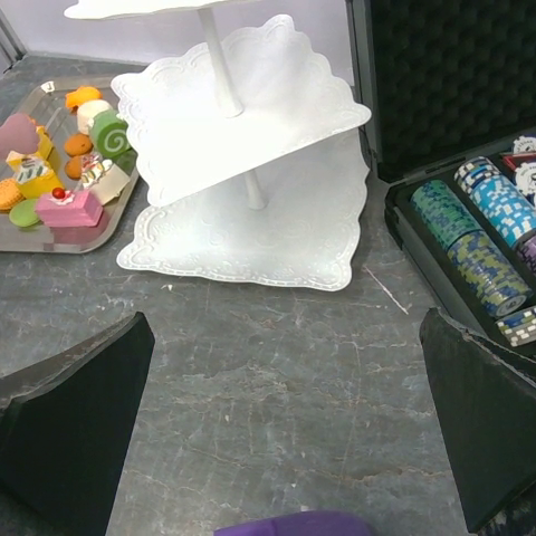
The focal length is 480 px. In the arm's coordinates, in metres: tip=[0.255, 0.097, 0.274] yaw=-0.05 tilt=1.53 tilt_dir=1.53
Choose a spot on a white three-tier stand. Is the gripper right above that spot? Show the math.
White three-tier stand: pixel (245, 117)
Going straight down, the gripper lands at: (338, 502)
Offset right in the picture ≈ -0.059 m
Offset up in the picture ≈ 0.296 m
Picture right, in the arm's axes = (cos(yaw), sin(yaw)) = (cos(-0.05), sin(-0.05)) = (0.999, -0.050)
Picture up, in the arm's axes = (-sin(yaw), cos(yaw)) = (0.050, 0.999)
Move = offset right × picture right + offset up × picture up = -0.059 × (0.999, -0.050) + 0.296 × (0.050, 0.999) = (-0.044, 0.299) m
Target = tip + move = (0.255, 0.097) + (-0.044, 0.299) = (0.211, 0.396) m
Distance to move = √((-0.044)² + 0.299²) = 0.302 m
Lined up (within 0.02 m)? 0.302 ≥ 0.02, so no
